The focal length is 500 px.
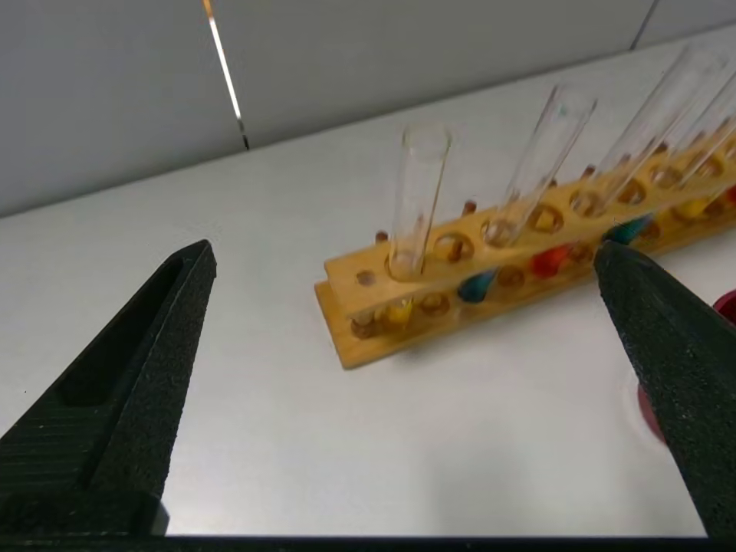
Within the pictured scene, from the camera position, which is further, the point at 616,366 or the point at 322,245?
the point at 322,245

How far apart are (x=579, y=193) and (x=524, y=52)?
0.248m

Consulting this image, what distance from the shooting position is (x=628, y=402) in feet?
1.086

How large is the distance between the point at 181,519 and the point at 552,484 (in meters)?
0.226

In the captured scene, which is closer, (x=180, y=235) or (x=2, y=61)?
(x=2, y=61)

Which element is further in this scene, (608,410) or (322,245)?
(322,245)

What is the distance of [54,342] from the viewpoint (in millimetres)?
356

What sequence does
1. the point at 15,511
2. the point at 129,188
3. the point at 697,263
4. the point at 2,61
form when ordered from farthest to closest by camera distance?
1. the point at 129,188
2. the point at 697,263
3. the point at 2,61
4. the point at 15,511

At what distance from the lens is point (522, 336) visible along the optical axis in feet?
1.160

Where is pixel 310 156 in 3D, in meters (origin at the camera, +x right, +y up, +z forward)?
(-0.052, 0.108, 0.446)

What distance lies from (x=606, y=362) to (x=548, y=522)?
0.117 meters

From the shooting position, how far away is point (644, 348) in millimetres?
106

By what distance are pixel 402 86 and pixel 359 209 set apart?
139mm

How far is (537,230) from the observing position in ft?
0.973

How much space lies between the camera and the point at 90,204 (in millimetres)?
421

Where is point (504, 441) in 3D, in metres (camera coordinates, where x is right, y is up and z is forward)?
(0.087, -0.106, 0.317)

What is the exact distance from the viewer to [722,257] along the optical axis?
0.388m

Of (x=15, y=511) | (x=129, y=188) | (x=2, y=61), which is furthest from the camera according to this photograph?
(x=129, y=188)

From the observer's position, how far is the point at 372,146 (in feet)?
1.483

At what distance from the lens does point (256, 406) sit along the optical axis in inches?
12.99

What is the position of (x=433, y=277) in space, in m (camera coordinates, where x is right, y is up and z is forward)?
(0.036, -0.001, 0.276)

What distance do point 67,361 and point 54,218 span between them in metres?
0.137
